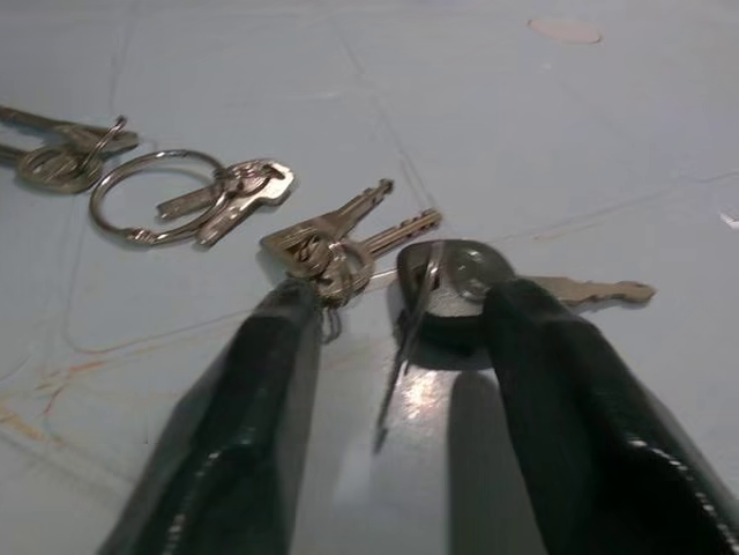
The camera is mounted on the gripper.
1. Please give distance of the surface at (x=480, y=257) from the surface at (x=613, y=283).
3.9 centimeters.
2. How far off is the surface at (x=359, y=146) from whoever took this picture?
17.4 centimeters.
3. Please identify which of the surface at (x=128, y=424) and the surface at (x=613, y=283) is nearest the camera.
The surface at (x=128, y=424).
4. Tell me how far into the scene the surface at (x=480, y=257) sits, measured from the camera.
13.1 centimeters.
5. From the viewpoint of this shot, is the surface at (x=704, y=382) under 22 centimeters away? Yes or no?
Yes.
6. How far from the camera would you say the surface at (x=517, y=127) is?
19.6 centimeters.
7. From where this photo was taken, how far away is the surface at (x=445, y=508)?
8.7 centimeters.
8. Distance of the surface at (x=445, y=508) relative to the surface at (x=517, y=127)?
16.0 centimeters.
